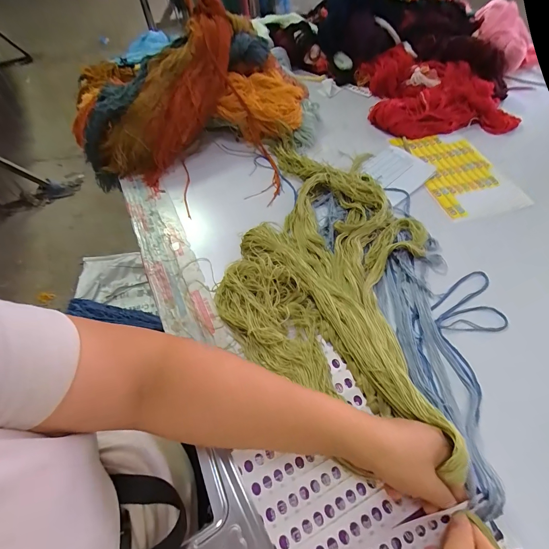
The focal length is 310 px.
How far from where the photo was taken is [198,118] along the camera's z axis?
0.633 m

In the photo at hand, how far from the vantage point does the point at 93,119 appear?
0.617 meters

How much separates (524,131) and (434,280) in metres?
0.496

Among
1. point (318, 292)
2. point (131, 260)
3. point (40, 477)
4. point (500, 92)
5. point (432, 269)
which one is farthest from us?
point (131, 260)

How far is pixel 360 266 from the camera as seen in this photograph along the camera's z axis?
1.532ft

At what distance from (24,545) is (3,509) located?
27mm

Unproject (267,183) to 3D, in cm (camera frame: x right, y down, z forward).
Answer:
(-1.4, -18.1, 60.9)

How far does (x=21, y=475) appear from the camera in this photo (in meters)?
0.178

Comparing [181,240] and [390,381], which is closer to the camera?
[390,381]

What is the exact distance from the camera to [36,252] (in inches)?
60.93

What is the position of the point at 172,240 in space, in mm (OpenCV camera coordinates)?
(-179, -60, 541)

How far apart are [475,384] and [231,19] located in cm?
74.1

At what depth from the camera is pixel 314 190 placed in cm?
56.5

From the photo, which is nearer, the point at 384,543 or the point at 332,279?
the point at 384,543

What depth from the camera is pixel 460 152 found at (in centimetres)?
62.9

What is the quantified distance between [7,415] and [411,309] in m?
0.439

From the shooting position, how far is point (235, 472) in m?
0.344

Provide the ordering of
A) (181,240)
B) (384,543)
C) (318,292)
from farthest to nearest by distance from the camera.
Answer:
(181,240) > (318,292) > (384,543)

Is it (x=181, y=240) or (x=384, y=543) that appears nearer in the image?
(x=384, y=543)

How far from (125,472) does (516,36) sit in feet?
3.661

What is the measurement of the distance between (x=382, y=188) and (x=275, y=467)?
0.492 m

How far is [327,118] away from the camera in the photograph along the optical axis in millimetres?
748

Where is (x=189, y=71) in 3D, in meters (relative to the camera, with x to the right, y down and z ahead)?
(-0.168, -0.402, 0.609)
